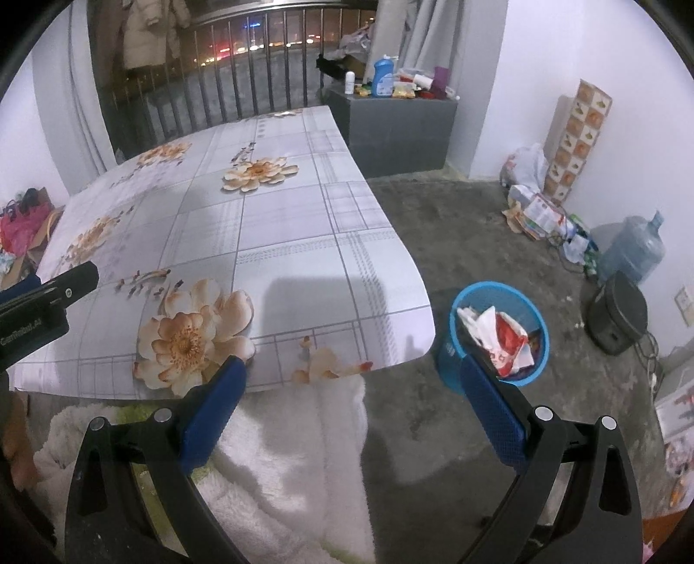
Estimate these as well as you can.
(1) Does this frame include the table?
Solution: yes
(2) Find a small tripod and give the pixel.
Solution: This photo doesn't show any small tripod.
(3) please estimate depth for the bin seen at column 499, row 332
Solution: 511 millimetres
